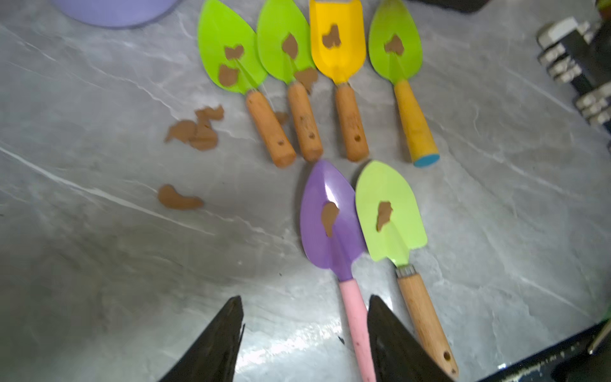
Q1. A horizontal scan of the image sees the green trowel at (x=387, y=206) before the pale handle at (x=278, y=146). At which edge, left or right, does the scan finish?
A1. left

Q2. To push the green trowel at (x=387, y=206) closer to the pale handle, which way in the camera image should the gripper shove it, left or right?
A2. left

